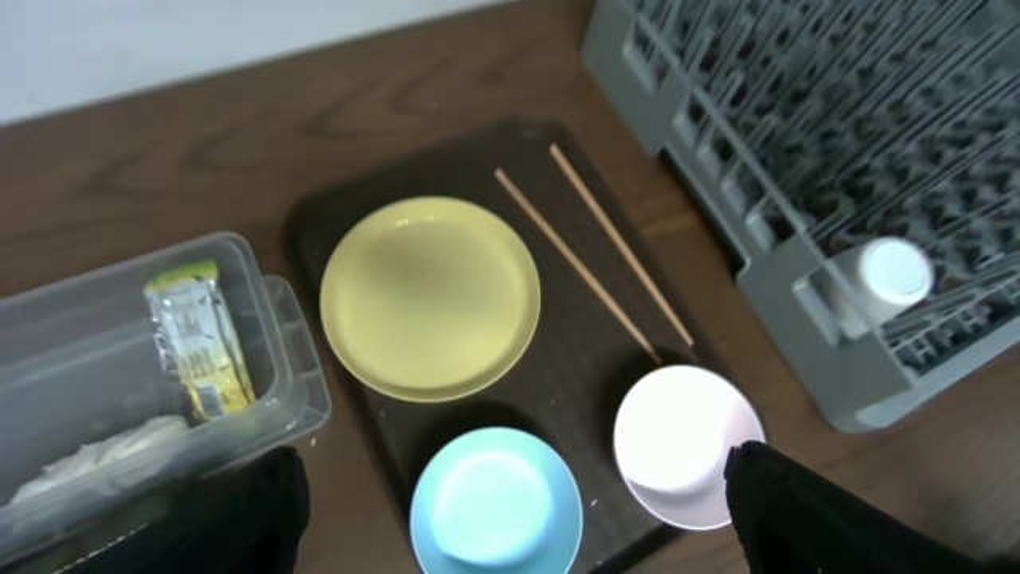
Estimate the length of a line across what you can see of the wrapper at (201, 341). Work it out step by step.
Physical size: about 5.6 cm
Opposite edges: (160, 353), (237, 331)
Size in the image = sqrt((237 - 160)^2 + (353 - 331)^2) = 80 px
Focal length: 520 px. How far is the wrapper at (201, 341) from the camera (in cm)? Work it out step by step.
Distance from the camera = focal length * physical size / size in the image = 520 * 5.6 / 80 = 36.4 cm
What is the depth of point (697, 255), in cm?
50.4
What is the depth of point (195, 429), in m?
0.318
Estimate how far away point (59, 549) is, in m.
0.352
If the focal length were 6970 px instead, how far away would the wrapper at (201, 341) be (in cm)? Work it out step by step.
Distance from the camera = focal length * physical size / size in the image = 6970 * 5.6 / 80 = 487.9 cm
